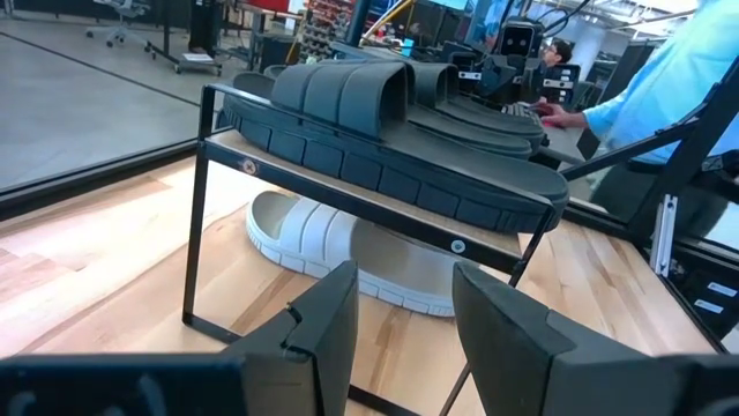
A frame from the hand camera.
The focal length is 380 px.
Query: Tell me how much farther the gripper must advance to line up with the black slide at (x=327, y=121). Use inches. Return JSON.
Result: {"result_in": 4.9}
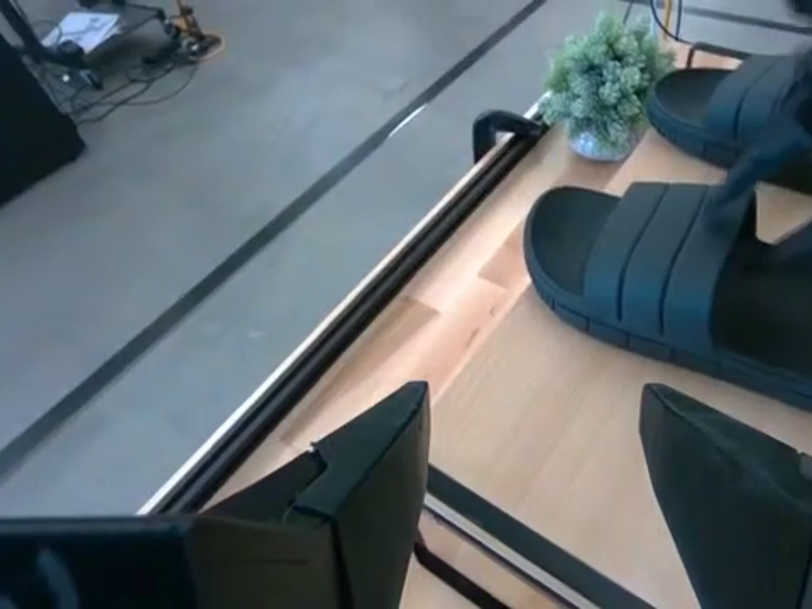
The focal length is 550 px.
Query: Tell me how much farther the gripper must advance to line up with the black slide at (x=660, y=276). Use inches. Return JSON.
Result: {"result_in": 6.3}
